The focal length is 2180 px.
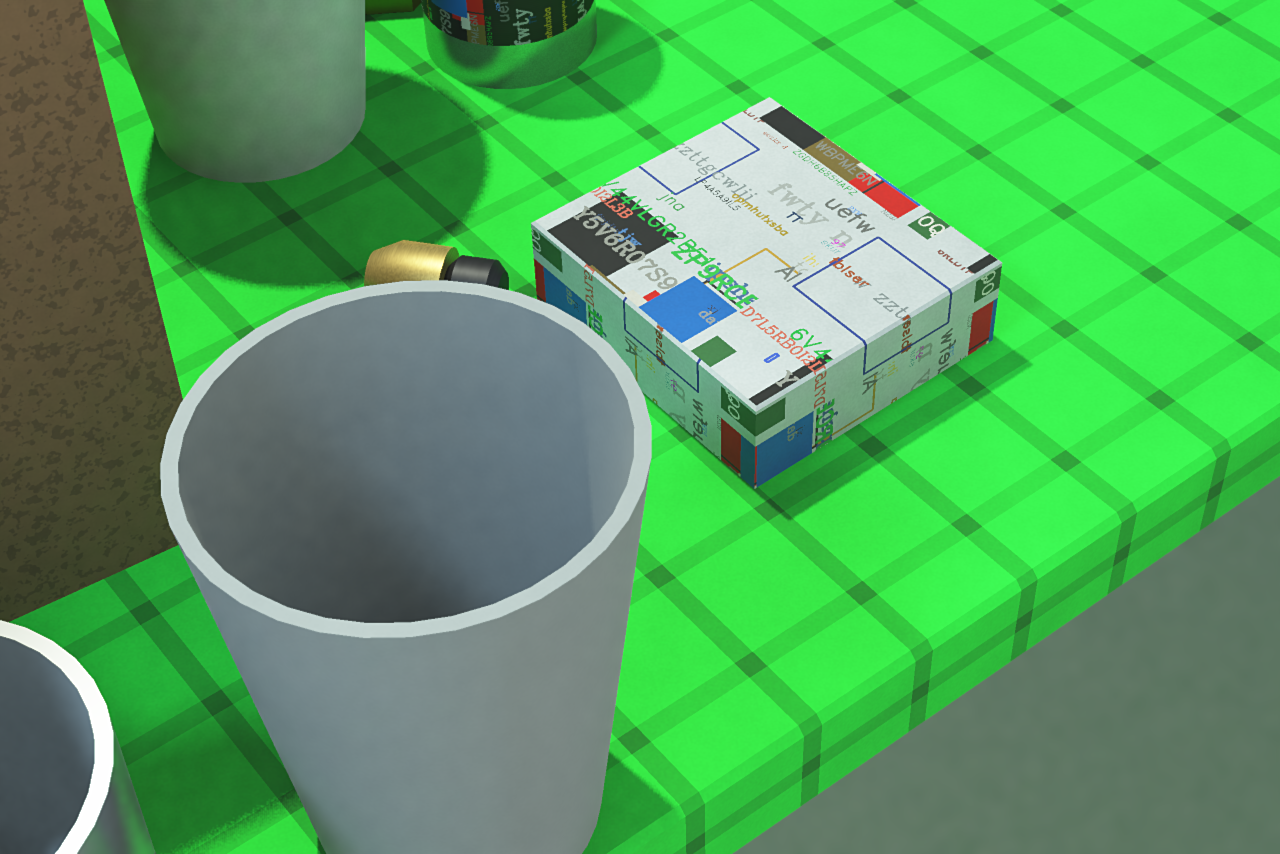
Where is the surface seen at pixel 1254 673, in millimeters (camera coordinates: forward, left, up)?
(1420, -401, -161)

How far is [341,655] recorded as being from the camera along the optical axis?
0.352m

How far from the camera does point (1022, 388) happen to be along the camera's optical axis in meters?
0.530

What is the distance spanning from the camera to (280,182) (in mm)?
592

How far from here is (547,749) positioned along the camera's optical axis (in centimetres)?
39.1

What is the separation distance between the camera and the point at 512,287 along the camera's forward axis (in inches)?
22.04

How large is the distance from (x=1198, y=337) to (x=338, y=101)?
0.768 ft

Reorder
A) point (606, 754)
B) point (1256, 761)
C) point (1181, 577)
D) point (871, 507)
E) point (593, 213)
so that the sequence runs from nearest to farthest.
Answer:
point (606, 754)
point (871, 507)
point (593, 213)
point (1256, 761)
point (1181, 577)

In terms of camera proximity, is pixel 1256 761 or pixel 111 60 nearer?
pixel 111 60

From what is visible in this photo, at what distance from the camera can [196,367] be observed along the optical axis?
54.2cm

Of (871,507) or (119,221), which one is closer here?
(119,221)

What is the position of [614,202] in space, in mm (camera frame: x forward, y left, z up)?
(540, 6, 56)

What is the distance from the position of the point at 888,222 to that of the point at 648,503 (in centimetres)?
9.3

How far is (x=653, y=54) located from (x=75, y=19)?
0.253m

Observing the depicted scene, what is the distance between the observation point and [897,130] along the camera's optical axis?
0.601 m

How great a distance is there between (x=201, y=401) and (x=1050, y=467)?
0.708ft

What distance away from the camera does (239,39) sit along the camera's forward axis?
0.552 metres
